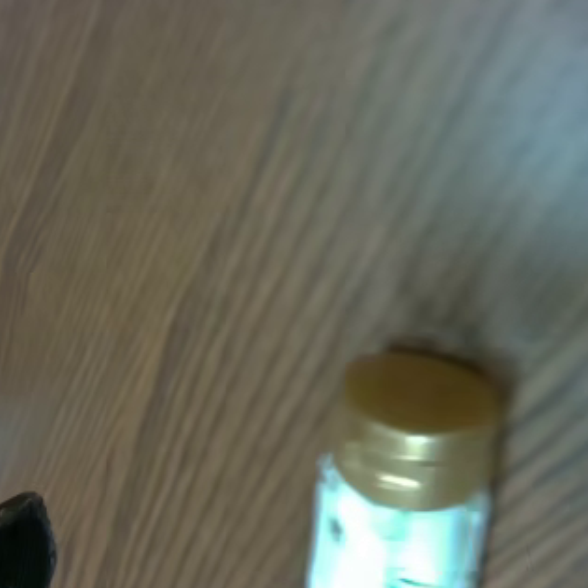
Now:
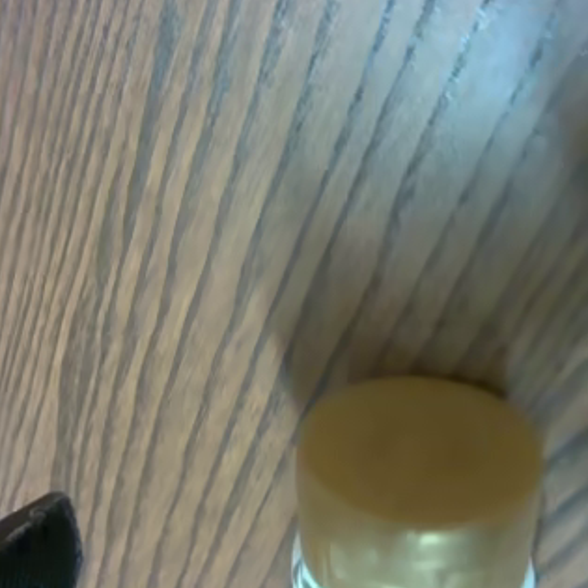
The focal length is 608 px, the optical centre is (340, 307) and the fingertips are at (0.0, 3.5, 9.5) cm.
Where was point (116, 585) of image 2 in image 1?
[180, 506]
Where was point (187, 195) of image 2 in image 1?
[282, 211]
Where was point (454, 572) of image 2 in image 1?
[425, 465]
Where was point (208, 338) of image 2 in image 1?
[280, 318]
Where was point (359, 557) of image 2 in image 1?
[369, 449]
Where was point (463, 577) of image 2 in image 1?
[431, 470]
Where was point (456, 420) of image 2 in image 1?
[443, 382]
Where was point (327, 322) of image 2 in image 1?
[369, 310]
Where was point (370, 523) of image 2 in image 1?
[375, 428]
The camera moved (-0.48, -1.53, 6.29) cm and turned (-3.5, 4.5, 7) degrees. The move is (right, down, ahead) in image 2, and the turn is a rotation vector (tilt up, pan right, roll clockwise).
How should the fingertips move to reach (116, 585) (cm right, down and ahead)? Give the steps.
Same point in image 1: (180, 506)
Lens distortion: small
Without the rotation = (180, 506) rotated by (3.5, -4.5, -7) degrees = (155, 490)
Parallax in y = 490 − 585 = -95 px
Pixels from centre = 490 − 307 = 183 px
Depth = (focal length × move down − pixels from centre × move ahead) ÷ parallax = (608 × (-1.53) − 183 × 6.29) ÷ (-95) = (-930.24 − 1151.07) ÷ (-95) = -2081.31 ÷ (-95) = 21.9 cm
Right of the camera = (x − centre x) × depth ÷ focal length = (116 − 340) × 21.9 ÷ 608 = -8.1 cm
Down from the camera = (y − centre y) × depth ÷ focal length = (585 − 307) × 21.9 ÷ 608 = 10.0 cm
From the fingertips = (right, down, depth) − fingertips = (-8.1, 10.0, 21.9) − (0.0, 3.5, 9.5) = (-8.1, 6.5, 12.4) cm
If I closed now, would that point be between the fingertips? no
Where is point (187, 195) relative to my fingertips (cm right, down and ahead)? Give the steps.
Same point in image 1: (282, 211)
Lens distortion: small
Without the rotation = (282, 211) rotated by (3.5, -4.5, -7) degrees = (219, 182)
Parallax in x = 219 − 187 = 32 px
Pixels from centre = 219 − 340 = -121 px
Depth = (focal length × move right − pixels from centre × move ahead) ÷ parallax = (608 × (-0.48) − (-121) × 6.29) ÷ 32 = (-291.84 − (-761.09)) ÷ 32 = 469.25 ÷ 32 = 14.7 cm
Right of the camera = (x − centre x) × depth ÷ focal length = (187 − 340) × 14.7 ÷ 608 = -3.7 cm
Down from the camera = (y − centre y) × depth ÷ focal length = (195 − 307) × 14.7 ÷ 608 = -2.7 cm
From the fingertips = (right, down, depth) − fingertips = (-3.7, -2.7, 14.7) − (0.0, 3.5, 9.5) = (-3.7, -6.2, 5.2) cm
If I closed now, would that point be between the fingertips? no
